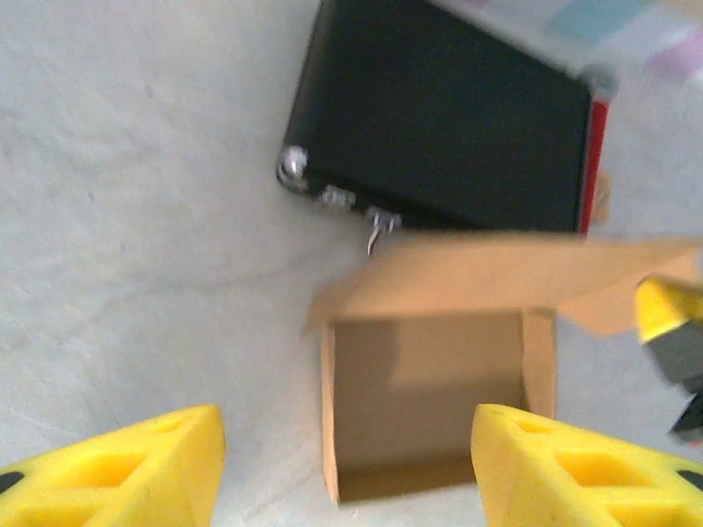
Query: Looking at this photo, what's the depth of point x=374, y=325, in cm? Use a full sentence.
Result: Point x=374, y=325 is at a depth of 39.4 cm.
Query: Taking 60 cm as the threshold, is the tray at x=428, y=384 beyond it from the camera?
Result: no
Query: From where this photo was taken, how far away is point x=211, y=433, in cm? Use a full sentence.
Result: The distance from the camera to point x=211, y=433 is 8.5 cm.
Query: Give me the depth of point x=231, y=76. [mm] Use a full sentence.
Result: In camera coordinates, point x=231, y=76 has a depth of 384 mm.
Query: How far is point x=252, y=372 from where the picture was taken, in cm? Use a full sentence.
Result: Point x=252, y=372 lies at roughly 36.2 cm from the camera.
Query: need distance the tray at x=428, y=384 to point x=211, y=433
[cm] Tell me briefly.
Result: Straight-line distance, the tray at x=428, y=384 to point x=211, y=433: 34.9 cm.
